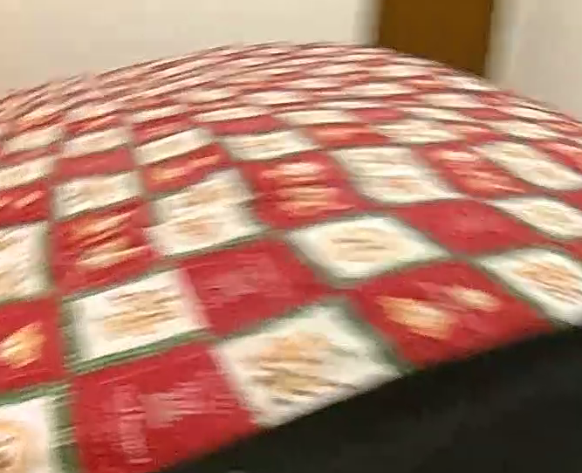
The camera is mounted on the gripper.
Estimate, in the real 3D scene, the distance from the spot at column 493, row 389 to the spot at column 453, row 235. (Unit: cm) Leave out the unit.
17.8

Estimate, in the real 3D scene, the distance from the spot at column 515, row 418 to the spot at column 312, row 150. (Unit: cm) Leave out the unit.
39.6

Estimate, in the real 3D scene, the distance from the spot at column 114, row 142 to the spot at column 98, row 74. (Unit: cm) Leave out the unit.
67.9

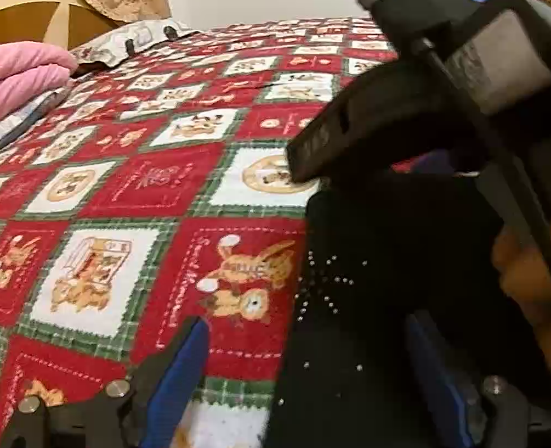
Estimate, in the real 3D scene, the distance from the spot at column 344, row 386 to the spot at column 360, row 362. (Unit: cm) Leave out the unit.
1.1

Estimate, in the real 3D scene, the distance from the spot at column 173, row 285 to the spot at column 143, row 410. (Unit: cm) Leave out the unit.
9.7

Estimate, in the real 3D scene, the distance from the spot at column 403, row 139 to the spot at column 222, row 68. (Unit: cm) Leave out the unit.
49.7

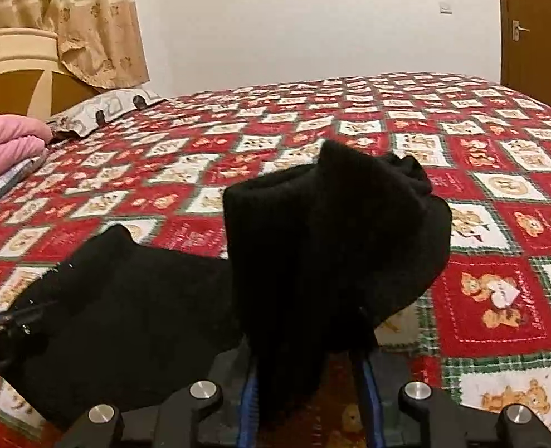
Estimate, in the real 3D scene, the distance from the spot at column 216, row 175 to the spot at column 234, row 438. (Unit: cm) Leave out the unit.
46.7

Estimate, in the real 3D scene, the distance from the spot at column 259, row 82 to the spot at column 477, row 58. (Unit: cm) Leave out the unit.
159.6

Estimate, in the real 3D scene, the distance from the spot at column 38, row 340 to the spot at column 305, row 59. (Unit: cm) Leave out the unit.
235.2

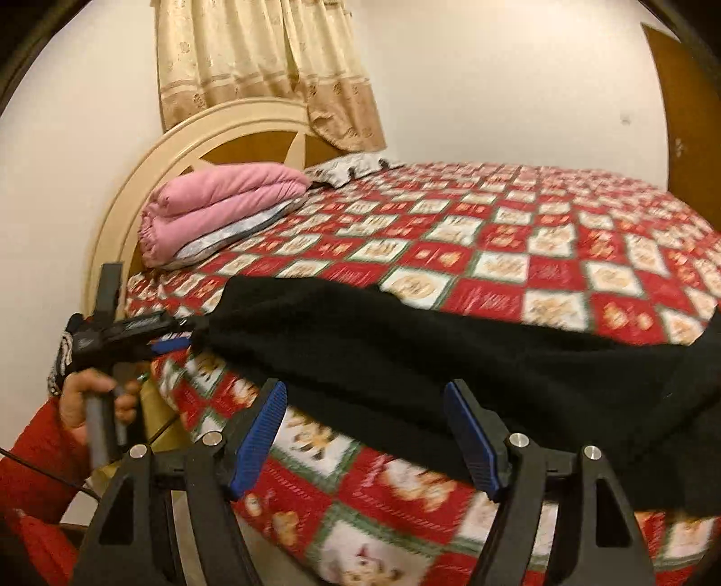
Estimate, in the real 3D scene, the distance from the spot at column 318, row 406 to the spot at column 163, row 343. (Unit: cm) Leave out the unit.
24.1

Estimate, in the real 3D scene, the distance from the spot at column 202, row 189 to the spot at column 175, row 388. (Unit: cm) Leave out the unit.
55.8

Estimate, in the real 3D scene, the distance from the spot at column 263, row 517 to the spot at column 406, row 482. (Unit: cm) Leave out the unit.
12.3

